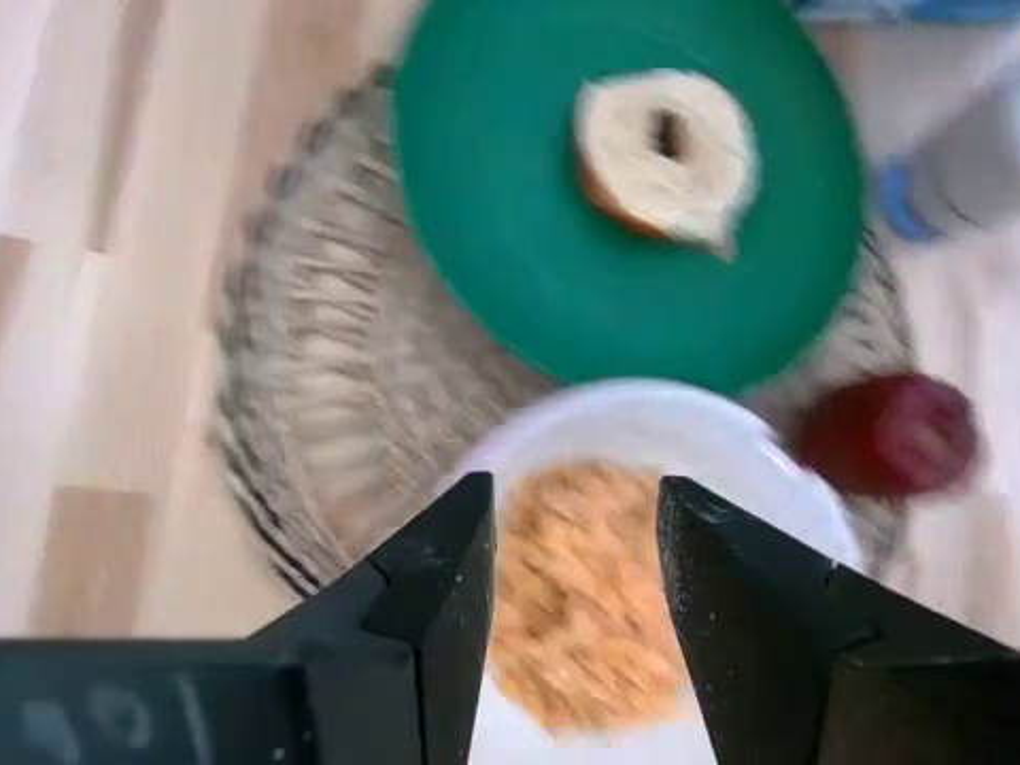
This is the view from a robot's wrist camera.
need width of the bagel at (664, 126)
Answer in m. 0.099
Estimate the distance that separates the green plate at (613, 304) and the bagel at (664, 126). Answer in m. 0.093
